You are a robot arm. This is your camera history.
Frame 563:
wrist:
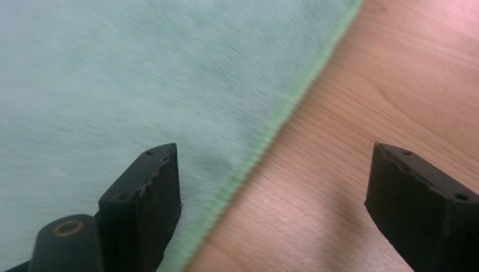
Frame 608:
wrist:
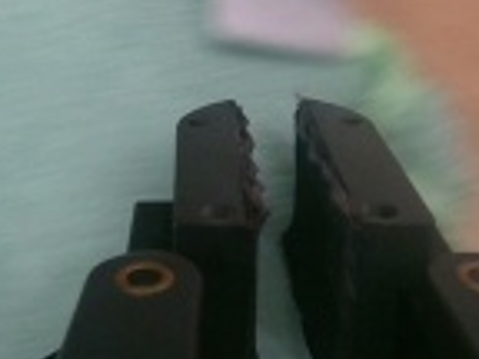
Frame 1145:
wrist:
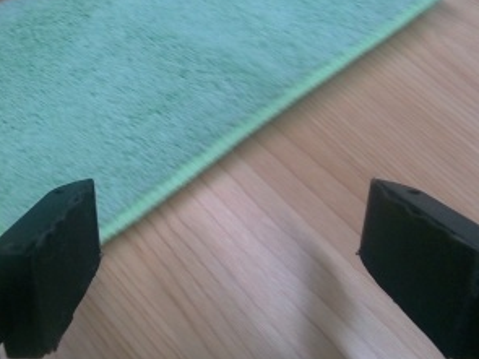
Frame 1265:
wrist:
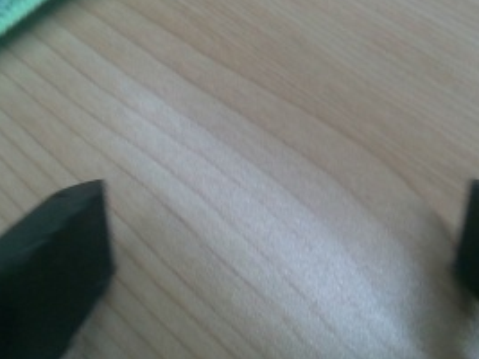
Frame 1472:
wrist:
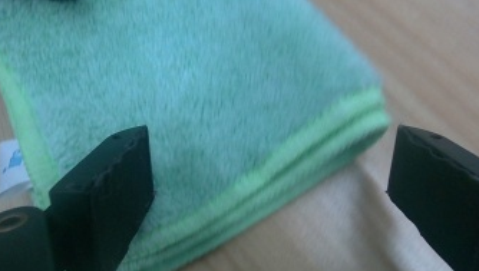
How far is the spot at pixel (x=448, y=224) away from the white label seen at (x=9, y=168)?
6.3 inches.
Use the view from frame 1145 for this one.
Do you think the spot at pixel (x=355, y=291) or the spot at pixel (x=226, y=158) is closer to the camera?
The spot at pixel (x=355, y=291).
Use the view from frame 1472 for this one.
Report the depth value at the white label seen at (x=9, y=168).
5.4 inches.
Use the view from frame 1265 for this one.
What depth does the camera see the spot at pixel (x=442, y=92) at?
4.8 inches.
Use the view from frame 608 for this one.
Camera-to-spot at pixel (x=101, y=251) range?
3.7 inches.
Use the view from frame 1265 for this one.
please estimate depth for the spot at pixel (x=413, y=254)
4.0 inches.
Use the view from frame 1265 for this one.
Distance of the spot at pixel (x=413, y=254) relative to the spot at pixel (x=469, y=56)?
2.9 inches.
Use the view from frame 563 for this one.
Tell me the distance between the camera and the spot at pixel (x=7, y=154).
5.1 inches.
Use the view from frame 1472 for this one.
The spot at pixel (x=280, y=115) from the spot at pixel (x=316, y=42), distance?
1.1 inches.
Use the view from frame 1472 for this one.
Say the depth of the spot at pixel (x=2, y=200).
5.3 inches.
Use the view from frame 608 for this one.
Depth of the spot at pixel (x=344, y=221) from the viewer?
3.0 inches.
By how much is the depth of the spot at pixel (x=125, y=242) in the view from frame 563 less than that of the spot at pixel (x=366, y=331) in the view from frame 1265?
1.1 inches.
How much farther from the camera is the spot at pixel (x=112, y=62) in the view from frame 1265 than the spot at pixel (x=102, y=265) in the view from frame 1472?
2.5 inches.
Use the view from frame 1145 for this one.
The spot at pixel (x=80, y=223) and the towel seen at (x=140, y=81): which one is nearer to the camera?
The spot at pixel (x=80, y=223).
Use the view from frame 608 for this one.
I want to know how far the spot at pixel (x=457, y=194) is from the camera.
4.7 inches.
